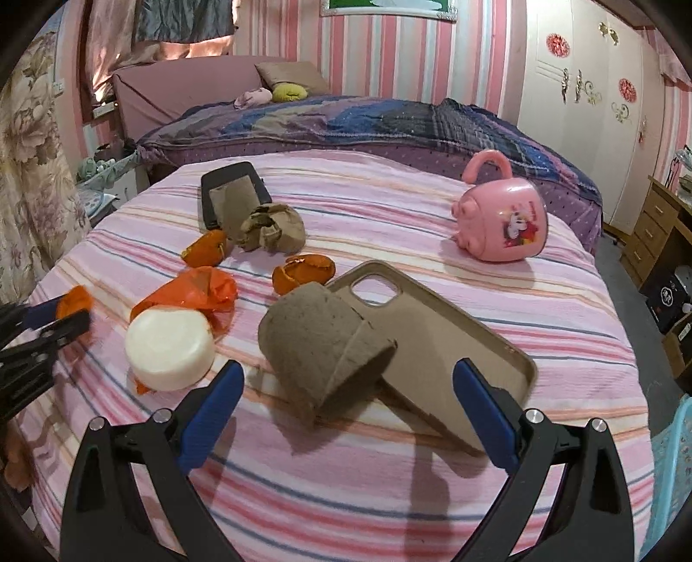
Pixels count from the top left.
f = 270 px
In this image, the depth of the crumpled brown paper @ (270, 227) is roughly 20.5 cm.
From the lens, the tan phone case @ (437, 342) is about 15.8 cm away.
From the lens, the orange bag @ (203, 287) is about 16.2 cm away.
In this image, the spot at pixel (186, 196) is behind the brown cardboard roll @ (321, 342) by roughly 20.1 cm.
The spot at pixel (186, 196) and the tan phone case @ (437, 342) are 36.3 cm apart.
